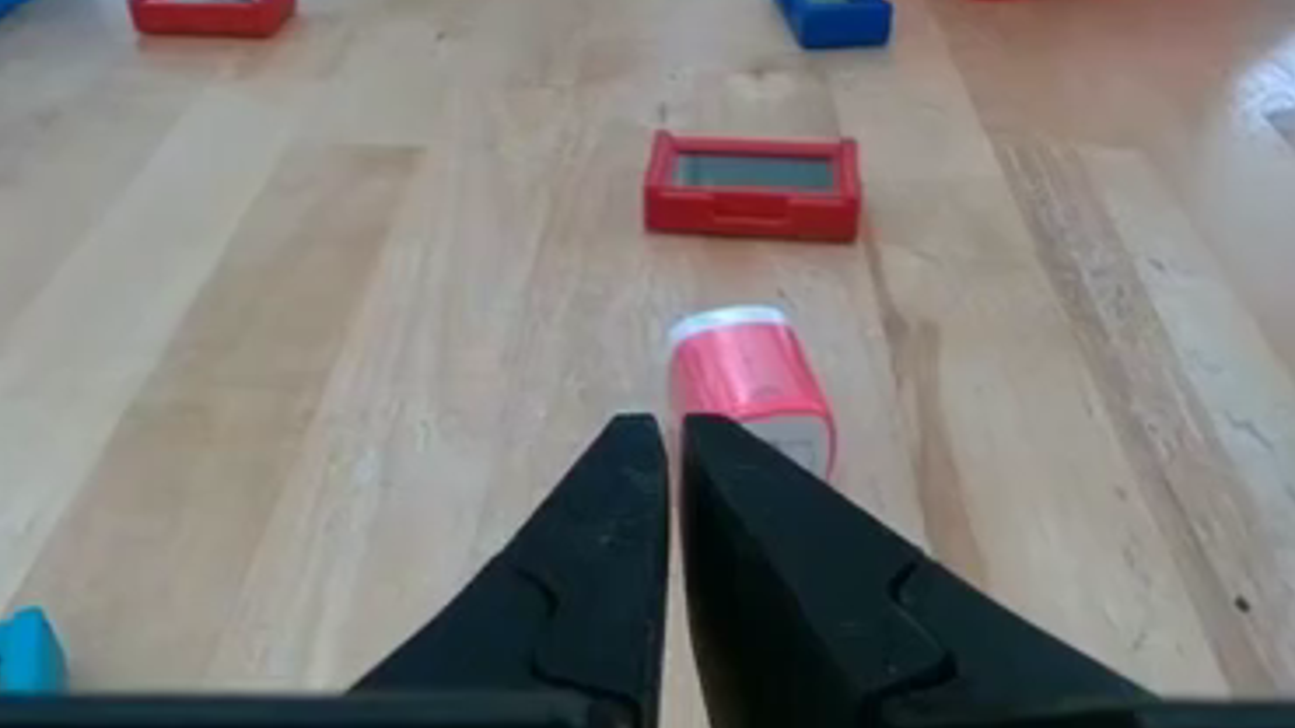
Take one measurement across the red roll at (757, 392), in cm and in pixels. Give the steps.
True size ≈ 3.0 cm
Opposite edges: (673, 397), (816, 390)
Size in pixels = √((816 - 673)² + (397 - 390)²) = 143 px
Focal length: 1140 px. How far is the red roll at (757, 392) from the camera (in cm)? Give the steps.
Distance from the camera = focal length · true size / size in pixels = 1140 · 3.0 / 143 = 23.9 cm
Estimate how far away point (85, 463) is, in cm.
26.4
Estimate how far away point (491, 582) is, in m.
0.071
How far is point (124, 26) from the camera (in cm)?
49.2
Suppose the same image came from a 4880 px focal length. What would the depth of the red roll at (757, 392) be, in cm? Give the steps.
Distance from the camera = focal length · true size / size in pixels = 4880 · 3.0 / 143 = 102.4 cm
